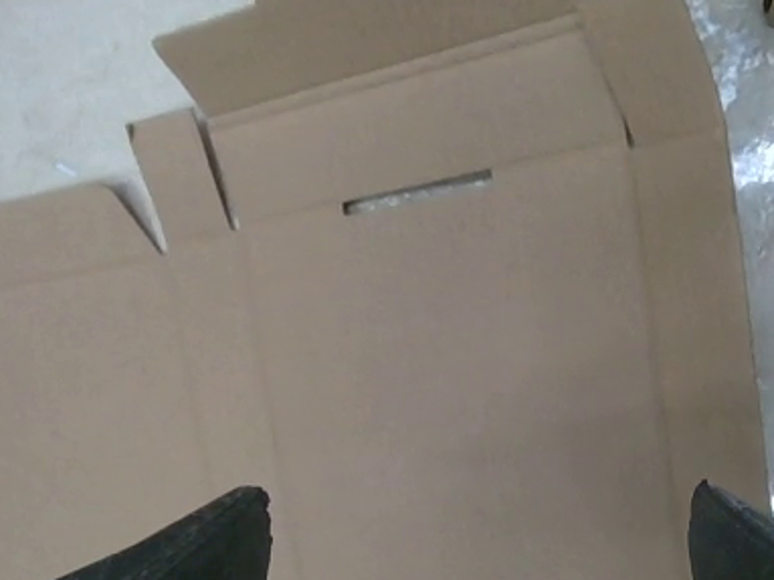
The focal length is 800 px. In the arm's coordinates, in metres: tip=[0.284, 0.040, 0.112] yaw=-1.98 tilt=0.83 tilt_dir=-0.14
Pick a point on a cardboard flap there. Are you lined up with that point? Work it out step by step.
Cardboard flap there: at (401, 3)
Spot straight below the gripper: (567, 435)
Offset right in the picture ≈ -0.046 m
Offset up in the picture ≈ 0.125 m
Picture right, in the arm's axes = (cos(yaw), sin(yaw)) = (cos(-1.98), sin(-1.98)) = (-0.398, -0.917)
Picture up, in the arm's axes = (-sin(yaw), cos(yaw)) = (0.917, -0.398)
Move = offset right × picture right + offset up × picture up = -0.046 × (-0.398, -0.917) + 0.125 × (0.917, -0.398) = (0.133, -0.008) m
Target = tip + move = (0.284, 0.040) + (0.133, -0.008) = (0.417, 0.032) m
Distance to move = √(0.133² + (-0.008)²) = 0.133 m
Lined up (within 0.02 m)? 0.133 ≥ 0.02, so no
